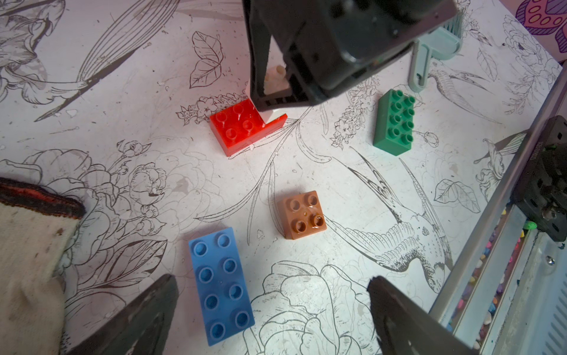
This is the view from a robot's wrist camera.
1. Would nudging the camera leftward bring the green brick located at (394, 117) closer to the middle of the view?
no
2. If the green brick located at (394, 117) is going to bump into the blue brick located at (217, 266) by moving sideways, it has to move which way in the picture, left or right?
left
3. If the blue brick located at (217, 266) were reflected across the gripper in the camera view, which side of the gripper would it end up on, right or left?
right
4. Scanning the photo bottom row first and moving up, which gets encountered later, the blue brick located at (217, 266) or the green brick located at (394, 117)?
the green brick
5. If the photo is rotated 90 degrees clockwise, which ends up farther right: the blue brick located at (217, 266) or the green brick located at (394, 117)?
the green brick
